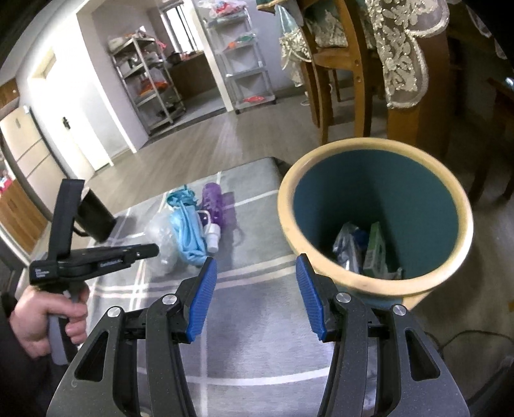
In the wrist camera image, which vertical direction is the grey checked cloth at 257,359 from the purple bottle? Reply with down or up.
Down.
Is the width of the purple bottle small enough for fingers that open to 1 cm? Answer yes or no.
No.
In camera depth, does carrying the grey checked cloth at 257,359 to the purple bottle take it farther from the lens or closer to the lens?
Farther.
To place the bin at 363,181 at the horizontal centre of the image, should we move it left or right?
Left.
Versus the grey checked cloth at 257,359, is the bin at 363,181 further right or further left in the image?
Right.
